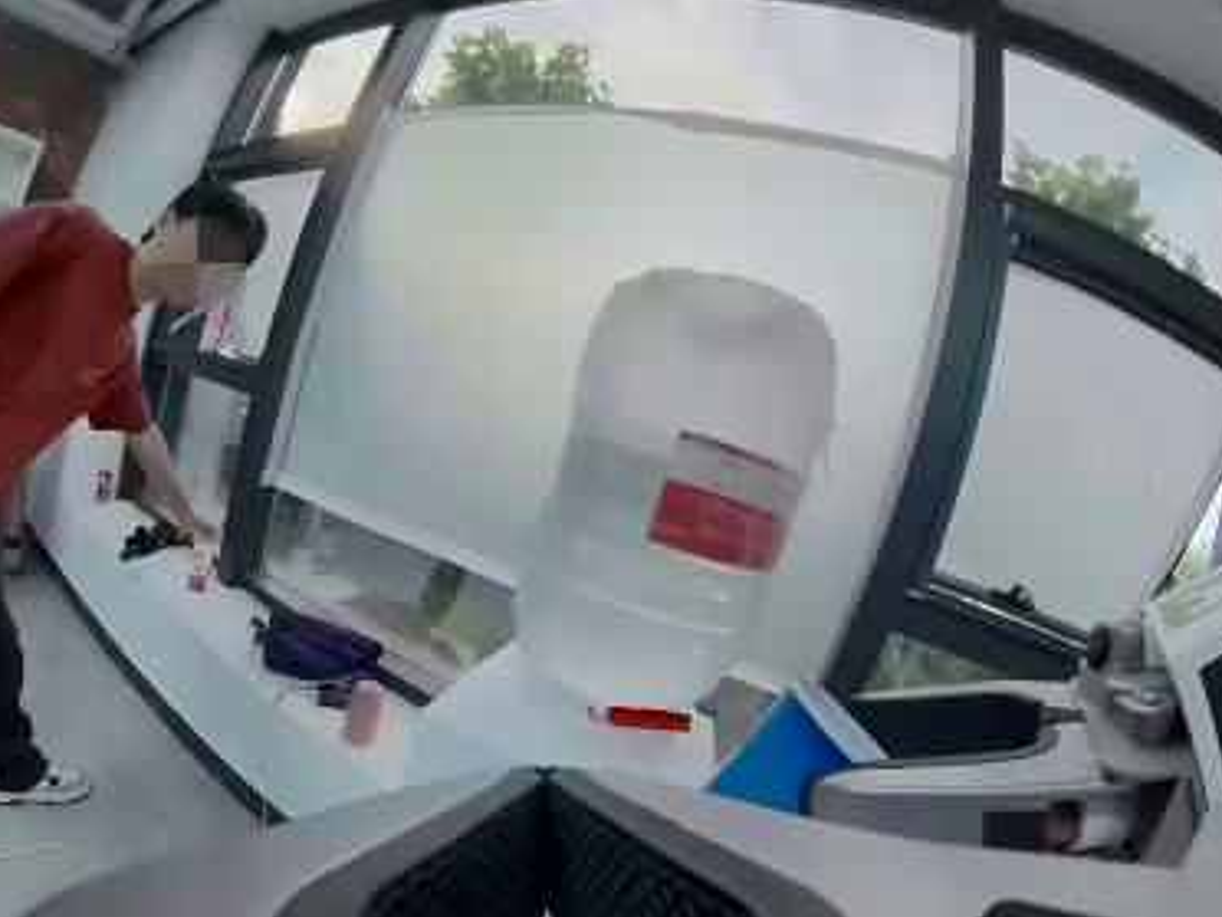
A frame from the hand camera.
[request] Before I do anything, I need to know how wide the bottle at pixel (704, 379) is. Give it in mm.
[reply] It's about 224 mm across.
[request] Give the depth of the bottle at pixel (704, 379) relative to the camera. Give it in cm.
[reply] Approximately 40.3 cm.
